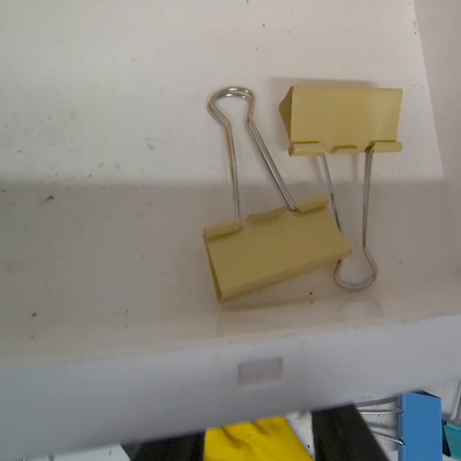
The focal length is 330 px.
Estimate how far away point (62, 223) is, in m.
0.115
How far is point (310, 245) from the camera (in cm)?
12.5
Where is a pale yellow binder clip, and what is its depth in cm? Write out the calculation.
Position in the image: (289, 240)
Endpoints: (221, 90), (286, 279)
Size in the image = sqrt((286 - 221)**2 + (279 - 90)**2) = 200 px
Physical size ~ 7.8 cm
Depth = focal length * physical size / size in the image = 330 * 7.8 / 200 = 12.9 cm
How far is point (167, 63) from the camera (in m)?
0.136
